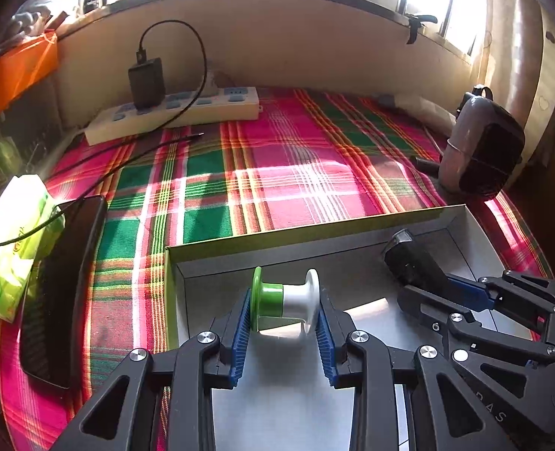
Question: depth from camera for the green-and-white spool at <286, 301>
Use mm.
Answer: Somewhere near 102 mm.

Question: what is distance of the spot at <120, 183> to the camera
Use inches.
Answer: 7.3 in.

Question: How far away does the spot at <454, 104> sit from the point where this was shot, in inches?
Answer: Somewhere near 16.4 in.

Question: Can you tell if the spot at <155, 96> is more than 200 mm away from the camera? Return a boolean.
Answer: True

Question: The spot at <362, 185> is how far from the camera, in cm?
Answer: Somewhere near 21.0 cm.

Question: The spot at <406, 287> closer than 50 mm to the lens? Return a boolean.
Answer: False

